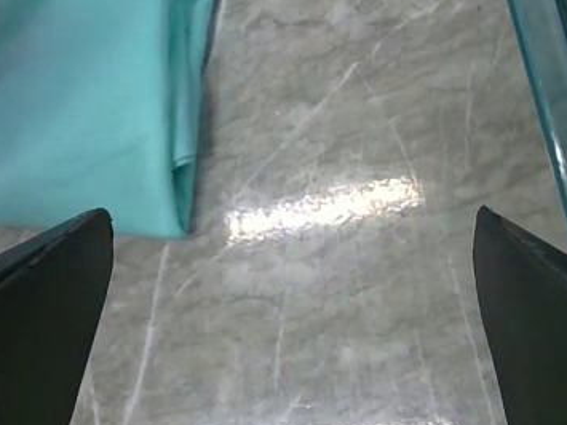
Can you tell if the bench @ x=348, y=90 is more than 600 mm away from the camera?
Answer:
No
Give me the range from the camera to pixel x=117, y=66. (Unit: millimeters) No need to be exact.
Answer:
330 mm
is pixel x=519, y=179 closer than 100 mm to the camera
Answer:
No
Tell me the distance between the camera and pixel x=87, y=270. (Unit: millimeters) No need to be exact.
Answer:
137 mm
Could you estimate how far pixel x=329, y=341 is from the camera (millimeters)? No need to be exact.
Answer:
294 mm
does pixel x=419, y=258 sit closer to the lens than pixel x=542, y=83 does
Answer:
No
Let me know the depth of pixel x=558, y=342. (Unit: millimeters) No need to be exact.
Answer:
97 mm
